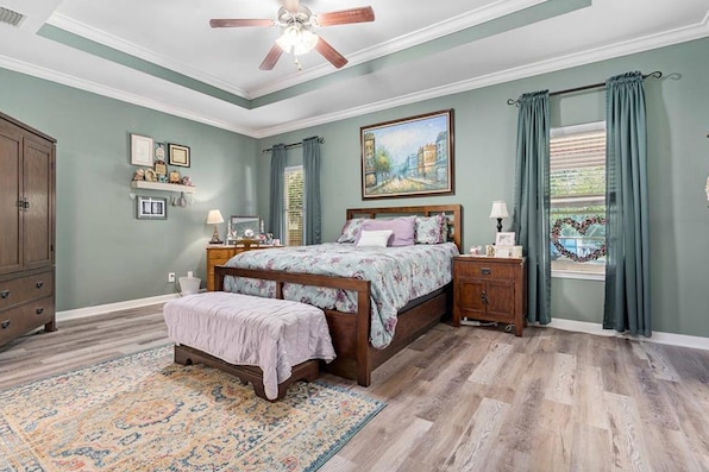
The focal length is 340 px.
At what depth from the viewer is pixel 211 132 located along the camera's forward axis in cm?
560

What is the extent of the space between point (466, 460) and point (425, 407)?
475mm

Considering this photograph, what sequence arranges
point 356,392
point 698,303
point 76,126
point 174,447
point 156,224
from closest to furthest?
point 174,447 < point 356,392 < point 698,303 < point 76,126 < point 156,224

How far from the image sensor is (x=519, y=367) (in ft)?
8.46

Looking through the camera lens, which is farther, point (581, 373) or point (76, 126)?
point (76, 126)

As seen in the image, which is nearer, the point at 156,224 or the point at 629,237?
the point at 629,237

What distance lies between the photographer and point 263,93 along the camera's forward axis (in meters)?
4.98

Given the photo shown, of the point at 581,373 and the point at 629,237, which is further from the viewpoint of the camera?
the point at 629,237

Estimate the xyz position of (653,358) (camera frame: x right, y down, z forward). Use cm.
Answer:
(242, 99, 274)

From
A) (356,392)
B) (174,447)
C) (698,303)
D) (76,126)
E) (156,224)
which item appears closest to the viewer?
(174,447)

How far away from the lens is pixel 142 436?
173cm

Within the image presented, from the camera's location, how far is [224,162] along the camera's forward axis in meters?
5.82

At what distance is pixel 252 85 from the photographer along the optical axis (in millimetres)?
4831

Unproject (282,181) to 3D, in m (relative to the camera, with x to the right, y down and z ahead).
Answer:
(-1.27, -0.96, 5.95)

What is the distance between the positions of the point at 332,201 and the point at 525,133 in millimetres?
2886

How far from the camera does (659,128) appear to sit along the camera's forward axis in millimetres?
3157

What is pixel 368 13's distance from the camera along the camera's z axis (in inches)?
102

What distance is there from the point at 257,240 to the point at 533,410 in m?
4.49

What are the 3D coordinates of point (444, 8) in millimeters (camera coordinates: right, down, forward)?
(835, -2115, 3164)

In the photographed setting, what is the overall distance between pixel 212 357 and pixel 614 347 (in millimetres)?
3376

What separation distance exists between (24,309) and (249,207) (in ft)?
11.7

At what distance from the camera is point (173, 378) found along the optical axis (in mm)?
2408

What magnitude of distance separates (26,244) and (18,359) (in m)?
1.05
